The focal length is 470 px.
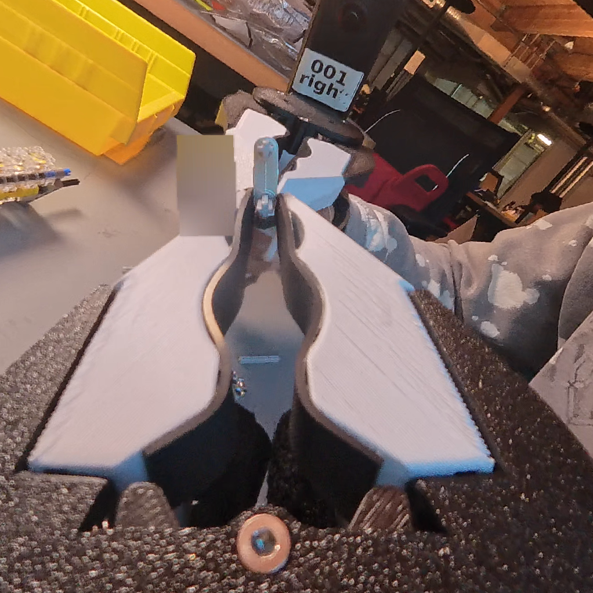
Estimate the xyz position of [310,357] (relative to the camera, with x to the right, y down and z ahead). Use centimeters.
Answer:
(0.2, 1.0, 8.3)

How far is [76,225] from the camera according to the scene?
0.318 metres

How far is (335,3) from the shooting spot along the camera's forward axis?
0.246m

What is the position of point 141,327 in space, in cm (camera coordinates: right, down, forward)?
(-2.9, 0.5, 8.6)

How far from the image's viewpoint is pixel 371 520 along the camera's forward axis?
6.2 cm

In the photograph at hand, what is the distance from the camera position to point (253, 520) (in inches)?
2.30

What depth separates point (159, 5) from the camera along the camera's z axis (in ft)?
1.918

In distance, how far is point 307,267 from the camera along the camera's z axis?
0.103 meters

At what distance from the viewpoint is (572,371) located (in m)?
0.351

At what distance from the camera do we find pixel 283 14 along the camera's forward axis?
26.76 inches

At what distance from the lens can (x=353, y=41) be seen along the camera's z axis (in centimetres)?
26.0

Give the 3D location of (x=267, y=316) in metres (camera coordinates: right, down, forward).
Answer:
(-0.026, 0.013, 0.391)

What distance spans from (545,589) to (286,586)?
0.093 ft
